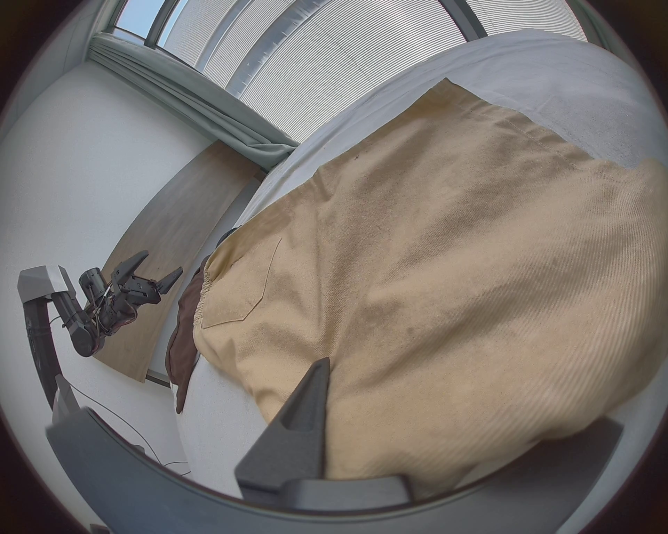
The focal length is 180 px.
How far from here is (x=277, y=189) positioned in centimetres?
51.5

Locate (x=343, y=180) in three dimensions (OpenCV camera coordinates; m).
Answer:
(0.012, -0.102, 0.199)

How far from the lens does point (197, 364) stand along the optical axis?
0.295m

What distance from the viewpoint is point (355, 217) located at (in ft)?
0.545

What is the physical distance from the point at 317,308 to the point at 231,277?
21.2 cm

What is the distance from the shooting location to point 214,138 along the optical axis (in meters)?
0.955

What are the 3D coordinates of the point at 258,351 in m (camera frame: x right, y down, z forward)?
(-0.070, 0.079, 0.153)

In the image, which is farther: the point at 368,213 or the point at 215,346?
the point at 215,346

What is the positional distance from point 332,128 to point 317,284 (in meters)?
0.684

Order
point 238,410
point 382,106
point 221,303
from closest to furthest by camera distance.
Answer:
point 238,410
point 221,303
point 382,106

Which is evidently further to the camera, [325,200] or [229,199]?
[229,199]

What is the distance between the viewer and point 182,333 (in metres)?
0.342

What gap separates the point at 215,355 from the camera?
222mm

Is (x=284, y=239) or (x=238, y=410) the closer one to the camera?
(x=238, y=410)

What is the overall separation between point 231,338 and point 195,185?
1.109 metres

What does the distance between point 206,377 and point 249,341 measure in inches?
6.93

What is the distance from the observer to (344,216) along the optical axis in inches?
6.80

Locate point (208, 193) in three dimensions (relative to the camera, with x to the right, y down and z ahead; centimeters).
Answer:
(-74.2, -44.0, 89.6)

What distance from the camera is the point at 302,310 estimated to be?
0.511 ft

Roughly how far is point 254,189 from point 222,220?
1.138 feet

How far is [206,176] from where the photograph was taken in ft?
2.957

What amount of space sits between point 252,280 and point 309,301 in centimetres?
11.9

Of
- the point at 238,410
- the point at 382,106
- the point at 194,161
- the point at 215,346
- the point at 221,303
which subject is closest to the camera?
the point at 238,410
